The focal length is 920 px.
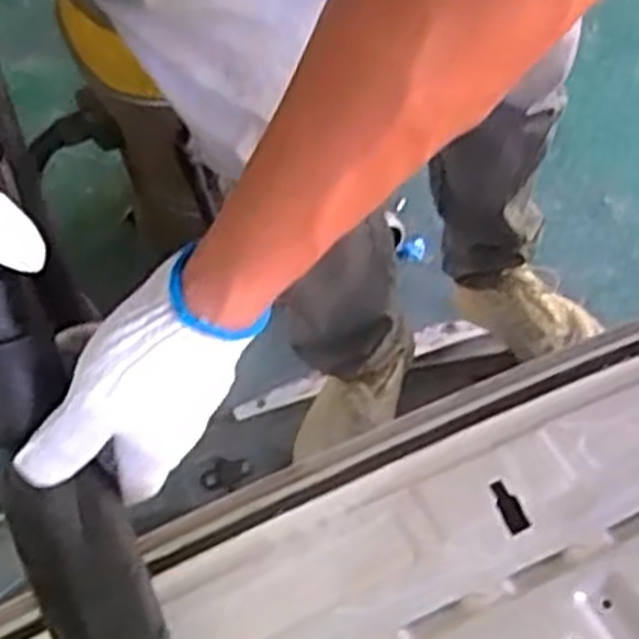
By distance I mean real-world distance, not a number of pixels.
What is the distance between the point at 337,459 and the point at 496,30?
35.8cm

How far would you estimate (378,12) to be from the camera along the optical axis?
361mm

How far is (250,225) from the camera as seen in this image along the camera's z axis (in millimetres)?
408

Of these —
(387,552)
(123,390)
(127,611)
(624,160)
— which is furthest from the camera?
(624,160)

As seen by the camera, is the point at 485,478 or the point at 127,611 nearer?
the point at 127,611

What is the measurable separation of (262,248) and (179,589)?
0.274 m

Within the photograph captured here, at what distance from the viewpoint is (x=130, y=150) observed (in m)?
1.888

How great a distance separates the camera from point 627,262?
2.214 metres

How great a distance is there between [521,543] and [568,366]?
138 millimetres

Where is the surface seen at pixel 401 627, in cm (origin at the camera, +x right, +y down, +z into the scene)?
(5.0, 19.0, 55.7)

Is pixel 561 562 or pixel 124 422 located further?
pixel 561 562

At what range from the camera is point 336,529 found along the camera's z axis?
0.595 m

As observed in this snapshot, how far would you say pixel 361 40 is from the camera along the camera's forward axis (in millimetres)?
368

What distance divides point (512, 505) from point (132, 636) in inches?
9.75

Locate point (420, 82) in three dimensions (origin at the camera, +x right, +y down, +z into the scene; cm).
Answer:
(3.9, -9.0, 35.6)

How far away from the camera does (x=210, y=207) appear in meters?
1.794

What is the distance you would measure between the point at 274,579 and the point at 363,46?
349mm

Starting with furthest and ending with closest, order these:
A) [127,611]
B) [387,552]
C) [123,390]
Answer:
[387,552] → [127,611] → [123,390]

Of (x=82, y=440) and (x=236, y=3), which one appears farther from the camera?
(x=236, y=3)

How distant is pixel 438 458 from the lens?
0.612 meters

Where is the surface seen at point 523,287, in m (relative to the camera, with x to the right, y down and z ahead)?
(0.235, -0.036, 1.053)

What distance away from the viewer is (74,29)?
1.623 meters

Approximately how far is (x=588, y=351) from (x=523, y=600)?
20.0 cm
